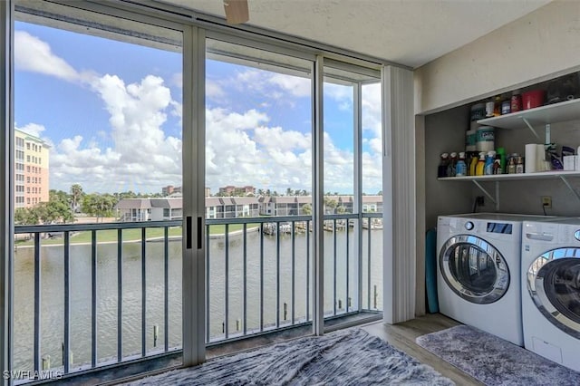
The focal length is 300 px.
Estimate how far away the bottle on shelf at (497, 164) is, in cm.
258.6
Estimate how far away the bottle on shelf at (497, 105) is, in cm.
255.5
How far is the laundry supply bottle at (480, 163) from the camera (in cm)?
268.4
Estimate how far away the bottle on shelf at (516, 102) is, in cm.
236.1
